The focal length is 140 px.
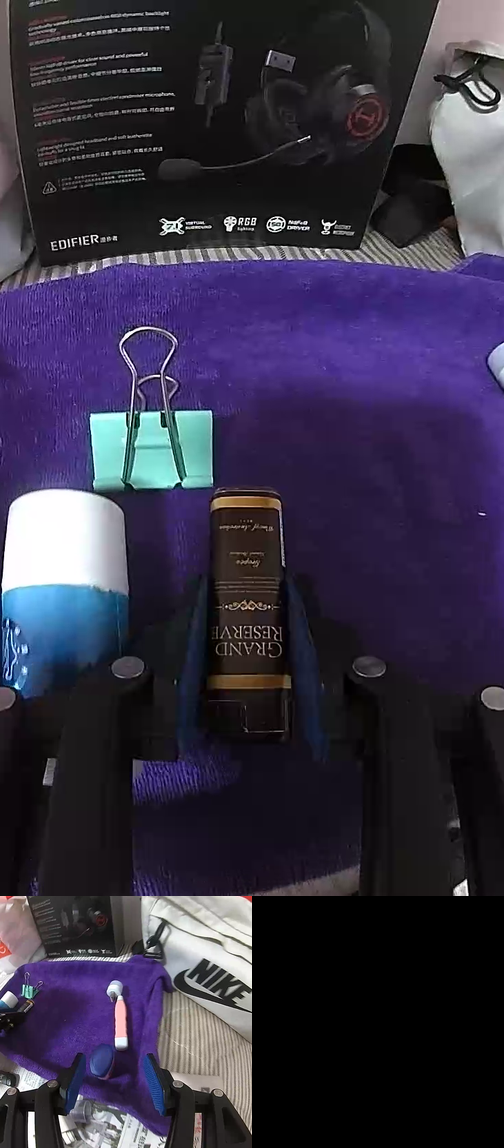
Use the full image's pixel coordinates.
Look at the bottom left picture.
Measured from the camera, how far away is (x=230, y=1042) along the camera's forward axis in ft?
0.596

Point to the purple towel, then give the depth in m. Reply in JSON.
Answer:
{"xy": [70, 1010], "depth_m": 0.219}

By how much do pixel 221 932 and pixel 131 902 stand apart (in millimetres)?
239

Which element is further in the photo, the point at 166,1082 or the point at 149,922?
the point at 149,922

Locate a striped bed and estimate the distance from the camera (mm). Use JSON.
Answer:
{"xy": [216, 1047], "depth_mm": 179}

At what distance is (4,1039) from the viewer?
18.6cm

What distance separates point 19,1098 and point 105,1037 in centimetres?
13.9

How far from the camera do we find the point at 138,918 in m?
0.294

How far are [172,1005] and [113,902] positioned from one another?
23.9 cm

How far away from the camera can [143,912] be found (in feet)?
0.583

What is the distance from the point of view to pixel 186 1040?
18.9 centimetres

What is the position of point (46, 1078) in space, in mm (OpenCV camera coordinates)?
(-84, 62, 127)

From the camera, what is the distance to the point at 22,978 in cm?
26.6

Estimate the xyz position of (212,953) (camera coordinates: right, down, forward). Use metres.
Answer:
(0.115, -0.087, 0.144)

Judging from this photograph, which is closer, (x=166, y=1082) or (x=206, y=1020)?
(x=166, y=1082)

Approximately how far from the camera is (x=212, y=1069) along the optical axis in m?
0.161

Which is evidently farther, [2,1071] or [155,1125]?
[2,1071]

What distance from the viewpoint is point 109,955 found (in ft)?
1.031

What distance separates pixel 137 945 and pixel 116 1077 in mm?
296
